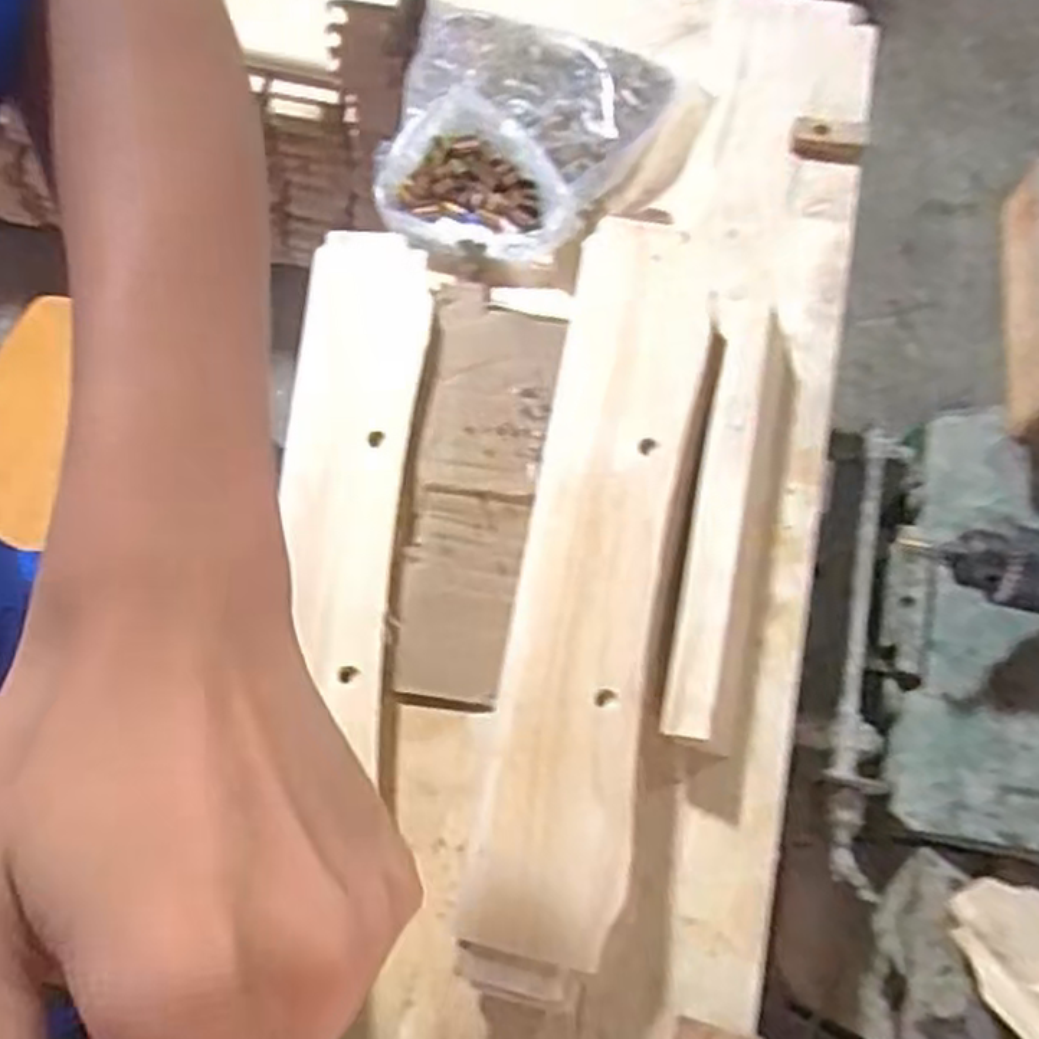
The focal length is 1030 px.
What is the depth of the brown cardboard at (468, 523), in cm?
69.5
